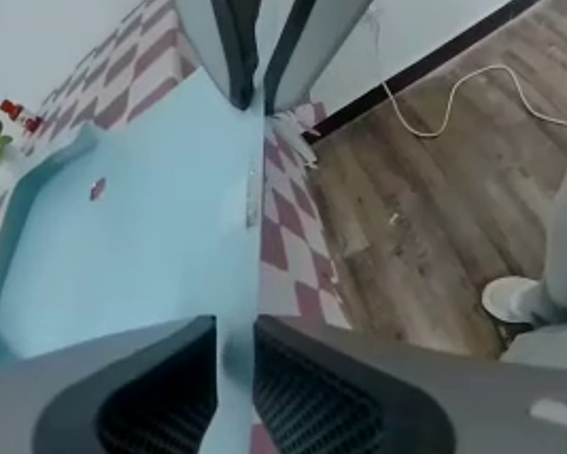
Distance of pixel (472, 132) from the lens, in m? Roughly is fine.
Roughly 0.89 m
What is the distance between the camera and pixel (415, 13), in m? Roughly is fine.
Roughly 0.80 m
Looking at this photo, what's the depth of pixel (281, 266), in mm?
Roughly 371 mm
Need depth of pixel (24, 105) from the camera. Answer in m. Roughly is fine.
Roughly 0.66 m
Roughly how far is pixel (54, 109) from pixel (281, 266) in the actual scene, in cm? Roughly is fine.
Roughly 63 cm
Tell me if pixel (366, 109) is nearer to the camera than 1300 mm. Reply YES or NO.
YES
